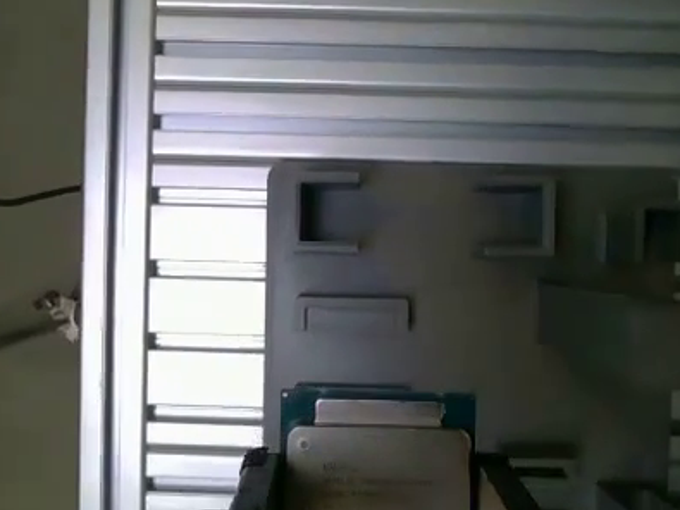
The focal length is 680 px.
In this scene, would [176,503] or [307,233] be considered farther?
[176,503]

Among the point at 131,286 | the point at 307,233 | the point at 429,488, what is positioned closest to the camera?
the point at 429,488

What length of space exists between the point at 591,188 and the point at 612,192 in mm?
11

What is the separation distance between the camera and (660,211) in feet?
1.09

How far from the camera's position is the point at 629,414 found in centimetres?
36.5

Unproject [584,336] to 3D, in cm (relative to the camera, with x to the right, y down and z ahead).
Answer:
(10.1, 3.4, 28.4)

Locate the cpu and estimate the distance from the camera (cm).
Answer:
(377,488), 15.5 cm

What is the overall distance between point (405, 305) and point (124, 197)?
0.16 m

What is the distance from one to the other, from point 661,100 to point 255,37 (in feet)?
0.72

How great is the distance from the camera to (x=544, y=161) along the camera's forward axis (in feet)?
1.21

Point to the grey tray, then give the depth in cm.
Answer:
[460,314], 36.2 cm

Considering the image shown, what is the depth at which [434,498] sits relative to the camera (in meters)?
0.15

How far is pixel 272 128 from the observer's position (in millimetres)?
368

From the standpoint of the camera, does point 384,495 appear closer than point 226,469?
Yes

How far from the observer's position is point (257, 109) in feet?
1.20

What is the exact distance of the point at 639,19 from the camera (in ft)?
1.21

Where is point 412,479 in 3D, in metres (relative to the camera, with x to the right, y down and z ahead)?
(0.016, 0.052, 0.155)

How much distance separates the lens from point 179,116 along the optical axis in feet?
1.21

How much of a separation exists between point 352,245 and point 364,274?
42mm
